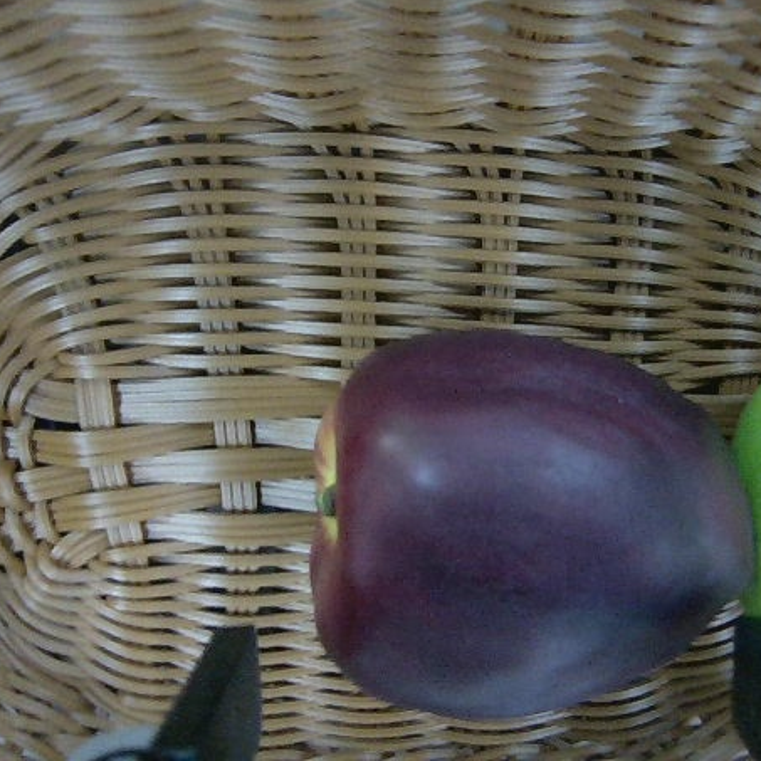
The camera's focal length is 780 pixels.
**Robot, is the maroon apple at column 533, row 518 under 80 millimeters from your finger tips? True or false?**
true

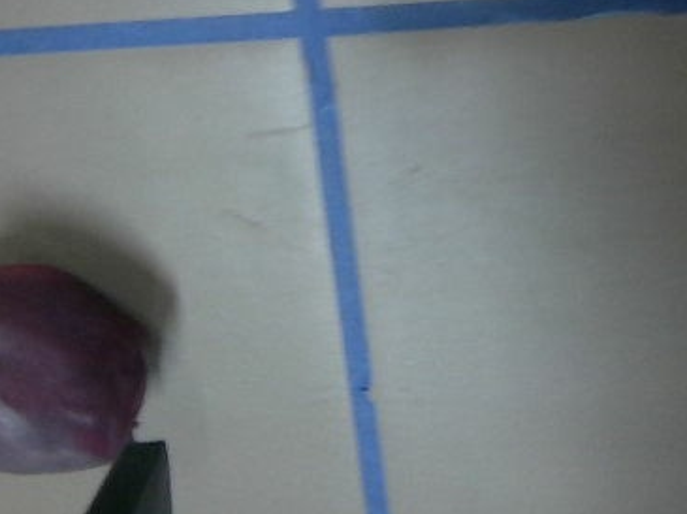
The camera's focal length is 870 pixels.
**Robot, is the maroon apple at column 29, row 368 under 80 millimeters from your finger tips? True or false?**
false

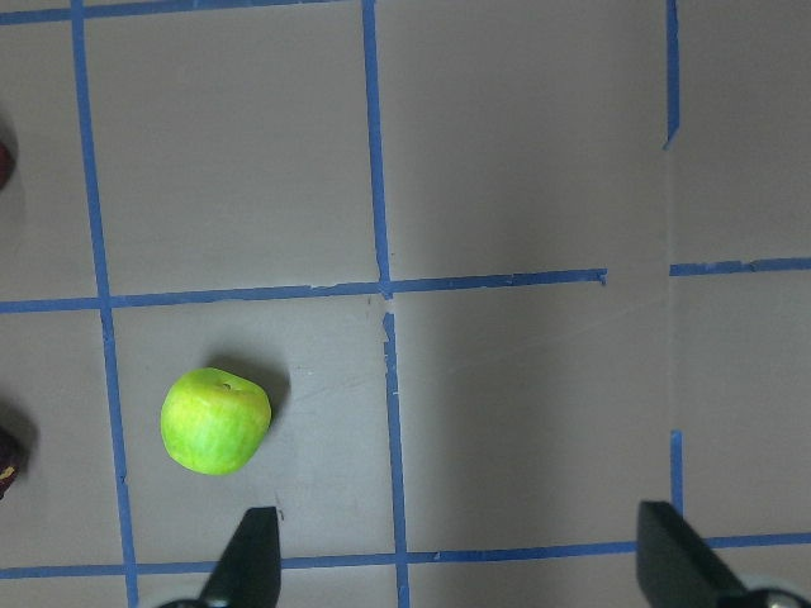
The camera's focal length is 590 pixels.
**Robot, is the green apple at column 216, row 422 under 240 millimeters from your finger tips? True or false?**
false

